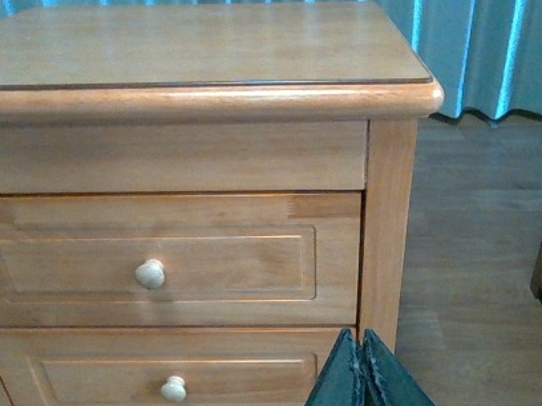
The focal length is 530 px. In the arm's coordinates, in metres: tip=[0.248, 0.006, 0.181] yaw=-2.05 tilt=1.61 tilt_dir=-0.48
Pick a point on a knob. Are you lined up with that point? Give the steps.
Knob: pixel (148, 272)
Going straight down, the gripper lands: below the image
Error right in the image ≈ -0.147 m
Error up in the image ≈ 0.304 m
Image right, in the arm's axes = (cos(yaw), sin(yaw)) = (cos(-2.05), sin(-2.05)) = (-0.461, -0.887)
Image up, in the arm's axes = (-sin(yaw), cos(yaw)) = (0.887, -0.461)
Move = error right × image right + error up × image up = -0.147 × (-0.461, -0.887) + 0.304 × (0.887, -0.461) = (0.337, -0.010) m
Target = tip + move = (0.248, 0.006) + (0.337, -0.010) = (0.585, -0.004) m
Length of the move = √(0.337² + (-0.010)²) = 0.337 m
Lined up (within 0.02 m)? 0.337 ≥ 0.02, so no
